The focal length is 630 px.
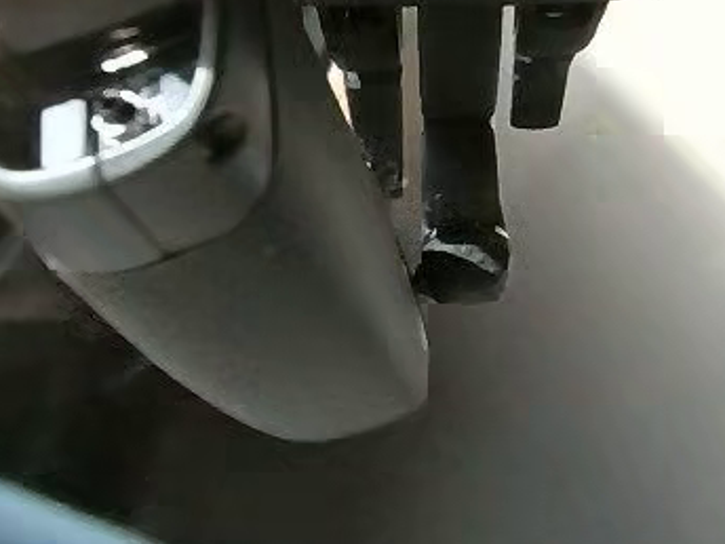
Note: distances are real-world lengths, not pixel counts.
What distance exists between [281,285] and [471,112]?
0.08m

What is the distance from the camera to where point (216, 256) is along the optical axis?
0.06 metres

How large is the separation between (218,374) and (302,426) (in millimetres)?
21

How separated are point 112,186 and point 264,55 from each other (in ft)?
0.06

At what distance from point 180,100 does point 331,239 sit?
2.4cm

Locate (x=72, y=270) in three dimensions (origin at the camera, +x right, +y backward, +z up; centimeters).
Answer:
(-2.8, -6.3, 0.0)

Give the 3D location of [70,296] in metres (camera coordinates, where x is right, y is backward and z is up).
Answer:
(-0.106, -0.239, -0.009)

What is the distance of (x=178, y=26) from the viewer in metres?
0.05

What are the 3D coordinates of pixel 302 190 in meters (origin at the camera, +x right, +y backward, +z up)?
(-0.006, -0.063, 0.008)

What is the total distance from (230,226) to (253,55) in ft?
0.05

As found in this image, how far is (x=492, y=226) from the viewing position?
4.96 inches

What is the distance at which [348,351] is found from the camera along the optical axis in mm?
85

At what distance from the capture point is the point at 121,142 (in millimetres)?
53

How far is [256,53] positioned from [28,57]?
0.02 metres

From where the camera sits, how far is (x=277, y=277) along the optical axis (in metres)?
0.07

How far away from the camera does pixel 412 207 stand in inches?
5.95

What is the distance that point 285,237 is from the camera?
64mm

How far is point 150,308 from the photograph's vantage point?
0.07m
